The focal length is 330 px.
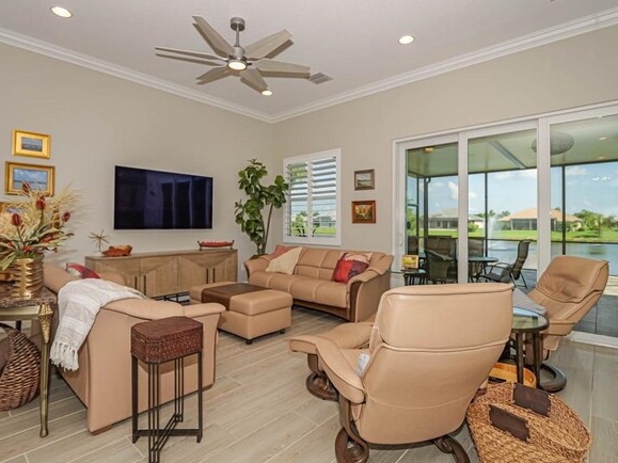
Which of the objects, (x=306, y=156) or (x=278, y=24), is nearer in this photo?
(x=278, y=24)

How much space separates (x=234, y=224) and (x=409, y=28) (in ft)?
13.5

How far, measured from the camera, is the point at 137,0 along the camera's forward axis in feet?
10.2

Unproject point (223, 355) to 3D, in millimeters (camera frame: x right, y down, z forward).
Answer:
(-826, 1201, 3263)

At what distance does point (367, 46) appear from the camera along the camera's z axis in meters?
3.92

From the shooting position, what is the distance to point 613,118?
11.2 ft

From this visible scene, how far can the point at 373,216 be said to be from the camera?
516 cm

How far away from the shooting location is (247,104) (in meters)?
5.94

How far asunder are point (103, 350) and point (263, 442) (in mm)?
1094

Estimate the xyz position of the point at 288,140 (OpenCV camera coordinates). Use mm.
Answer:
(-392, -1765, 6422)

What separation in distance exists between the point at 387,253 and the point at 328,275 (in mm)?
952

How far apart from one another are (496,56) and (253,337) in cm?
432

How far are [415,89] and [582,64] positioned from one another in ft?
6.04

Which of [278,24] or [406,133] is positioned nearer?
[278,24]

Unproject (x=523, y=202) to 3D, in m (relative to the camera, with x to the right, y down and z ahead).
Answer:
(2.56, -0.35, 3.98)

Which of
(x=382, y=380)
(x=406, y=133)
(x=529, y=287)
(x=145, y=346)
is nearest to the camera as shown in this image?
(x=382, y=380)

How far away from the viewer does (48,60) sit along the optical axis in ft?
13.2

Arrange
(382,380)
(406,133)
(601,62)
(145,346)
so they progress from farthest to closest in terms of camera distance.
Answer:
(406,133) → (601,62) → (145,346) → (382,380)

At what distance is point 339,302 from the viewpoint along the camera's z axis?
410 cm

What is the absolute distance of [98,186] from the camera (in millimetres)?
4506

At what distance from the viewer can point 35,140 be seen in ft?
12.9

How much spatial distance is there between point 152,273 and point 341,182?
3.17 m

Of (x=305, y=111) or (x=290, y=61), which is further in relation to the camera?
(x=305, y=111)
